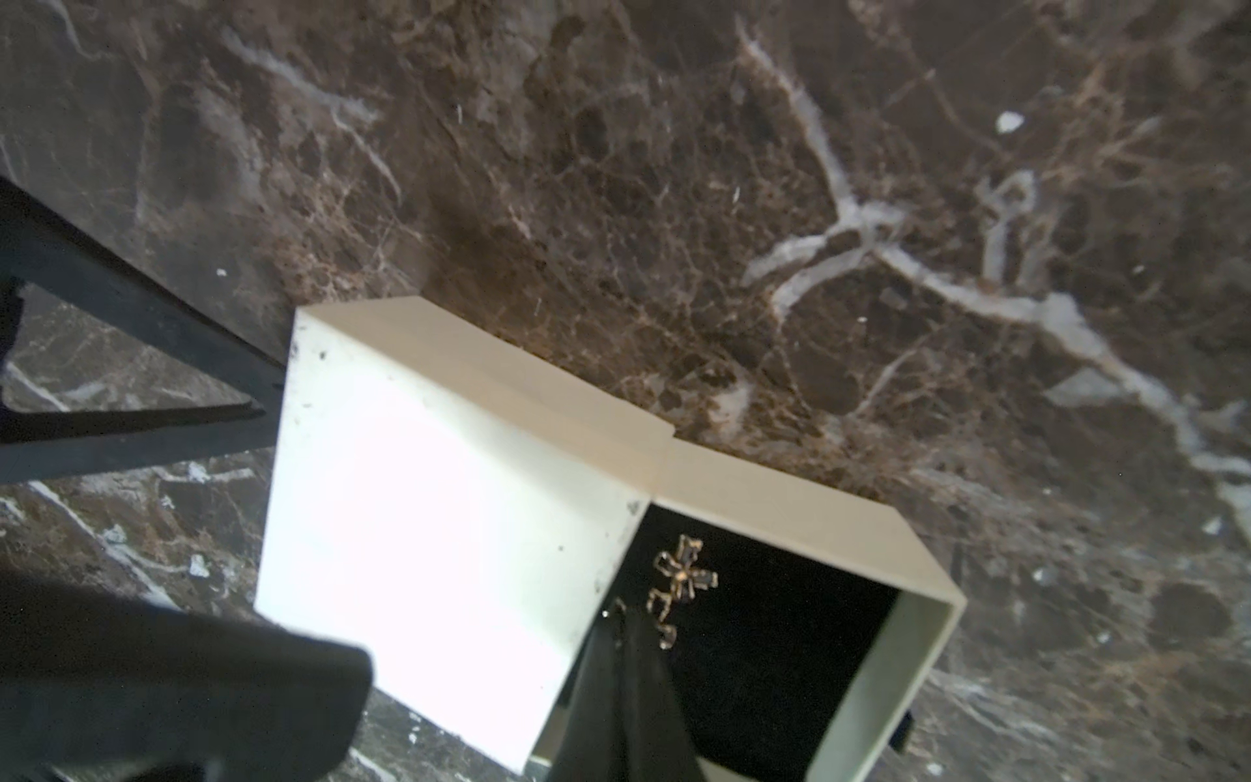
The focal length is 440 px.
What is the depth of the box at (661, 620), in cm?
9.0
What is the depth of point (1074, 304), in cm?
9.2
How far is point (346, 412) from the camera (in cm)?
8.9
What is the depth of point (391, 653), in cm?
10.3
